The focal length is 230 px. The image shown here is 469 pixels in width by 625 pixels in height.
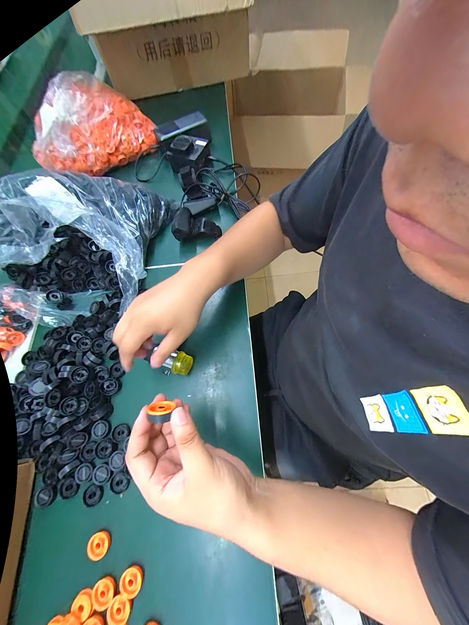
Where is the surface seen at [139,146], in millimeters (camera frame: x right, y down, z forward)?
(-233, -408, 555)

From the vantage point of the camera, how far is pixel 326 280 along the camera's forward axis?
0.324m

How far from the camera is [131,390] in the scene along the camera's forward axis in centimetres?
36.5

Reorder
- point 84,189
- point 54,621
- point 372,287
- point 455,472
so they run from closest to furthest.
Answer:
1. point 455,472
2. point 372,287
3. point 54,621
4. point 84,189

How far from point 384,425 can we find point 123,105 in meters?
0.821

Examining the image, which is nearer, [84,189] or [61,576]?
[61,576]

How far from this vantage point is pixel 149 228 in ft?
1.477

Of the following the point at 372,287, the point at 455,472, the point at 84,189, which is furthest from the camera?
the point at 84,189

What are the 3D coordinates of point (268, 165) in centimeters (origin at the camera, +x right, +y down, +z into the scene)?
(15.8, -69.2, 105.8)

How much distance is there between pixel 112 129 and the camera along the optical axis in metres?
0.534

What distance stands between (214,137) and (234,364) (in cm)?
59.0

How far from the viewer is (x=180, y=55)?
0.612 meters

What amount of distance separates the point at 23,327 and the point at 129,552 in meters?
0.391

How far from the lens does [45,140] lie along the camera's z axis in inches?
21.05

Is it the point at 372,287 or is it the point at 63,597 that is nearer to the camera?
the point at 372,287

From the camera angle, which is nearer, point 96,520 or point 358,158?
point 358,158

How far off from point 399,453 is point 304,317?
0.234 meters

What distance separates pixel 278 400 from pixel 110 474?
0.966 ft

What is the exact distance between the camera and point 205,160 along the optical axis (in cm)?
51.6

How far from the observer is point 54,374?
35.5 cm

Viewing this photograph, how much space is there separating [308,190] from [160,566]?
1.742 ft

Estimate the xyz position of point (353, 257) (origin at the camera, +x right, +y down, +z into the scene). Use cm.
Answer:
(14.1, -6.5, 26.7)

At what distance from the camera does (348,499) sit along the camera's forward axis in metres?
0.256
